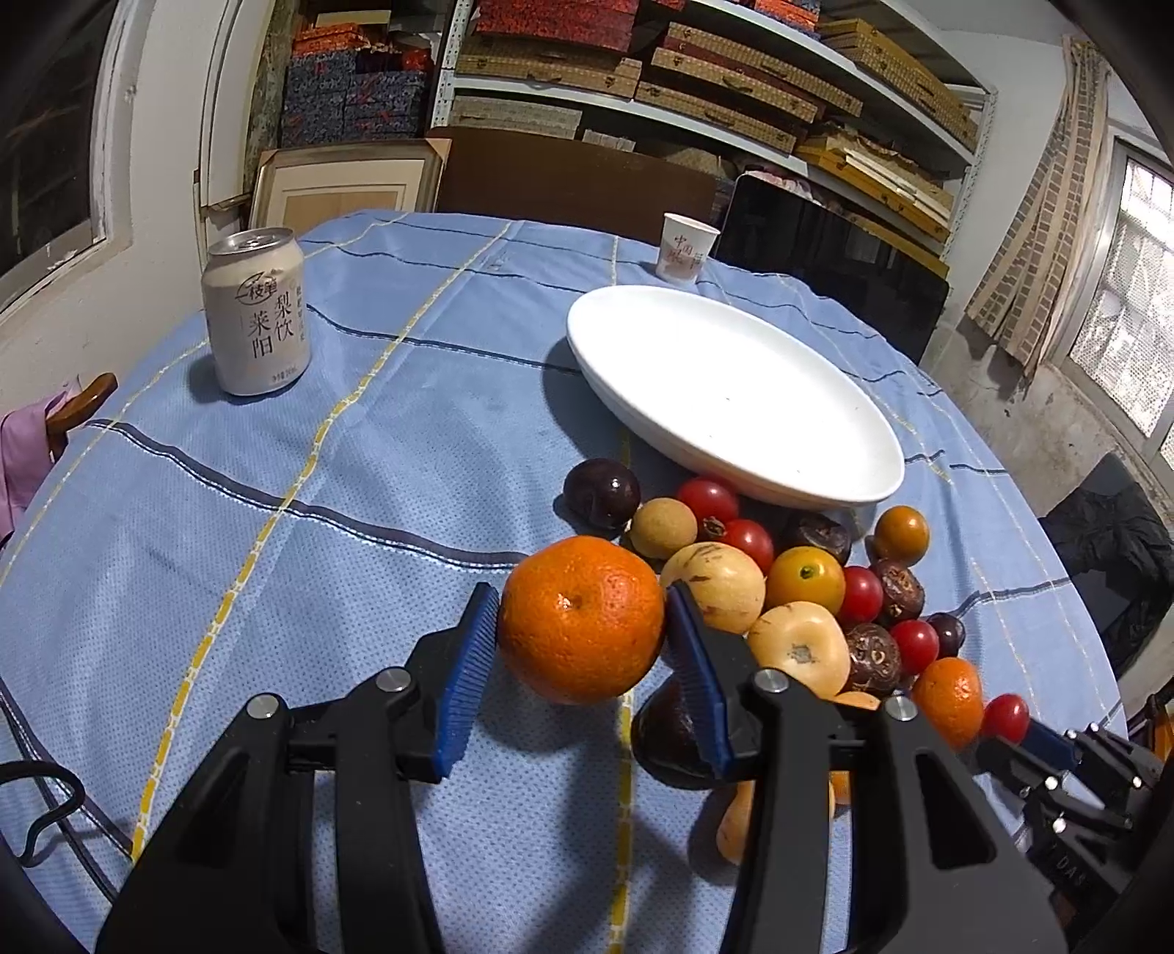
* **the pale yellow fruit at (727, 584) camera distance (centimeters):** 15
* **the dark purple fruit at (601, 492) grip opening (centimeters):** 3
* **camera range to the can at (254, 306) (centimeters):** 18
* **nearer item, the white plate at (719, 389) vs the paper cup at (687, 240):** white plate
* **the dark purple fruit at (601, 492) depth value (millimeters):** 190
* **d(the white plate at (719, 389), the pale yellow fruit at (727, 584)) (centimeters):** 20
